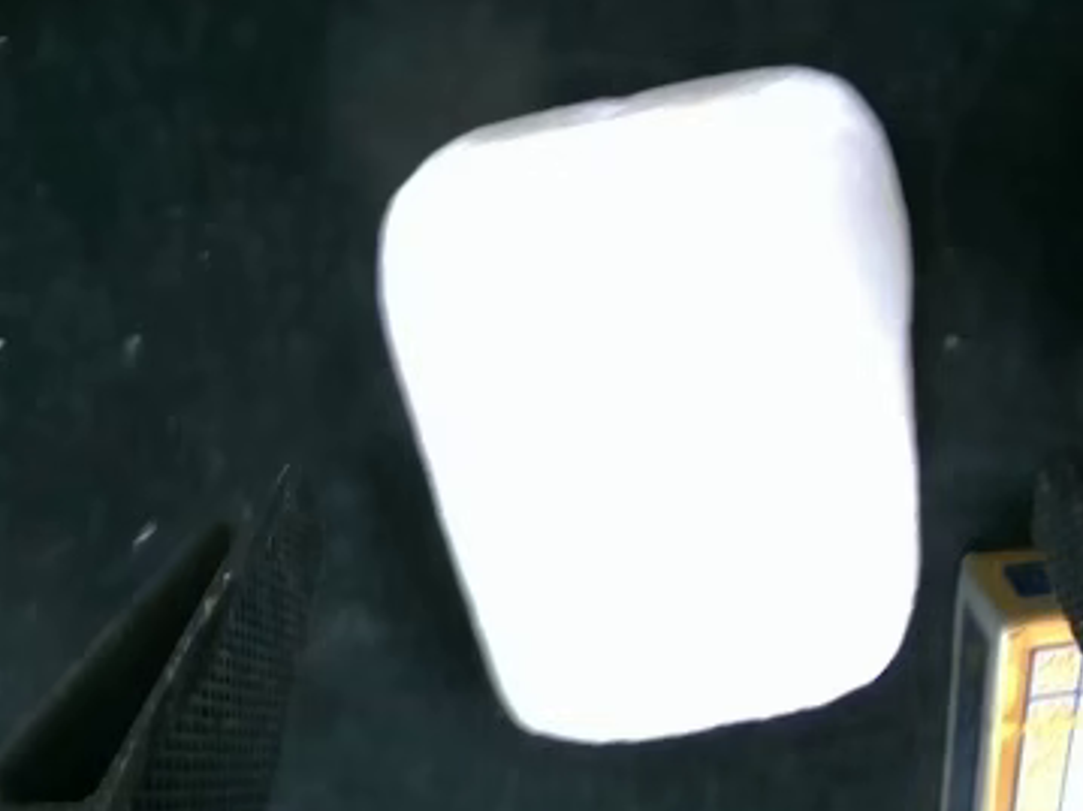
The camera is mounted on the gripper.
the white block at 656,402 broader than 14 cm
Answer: No.
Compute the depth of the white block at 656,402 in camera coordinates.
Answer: Around 11 cm.
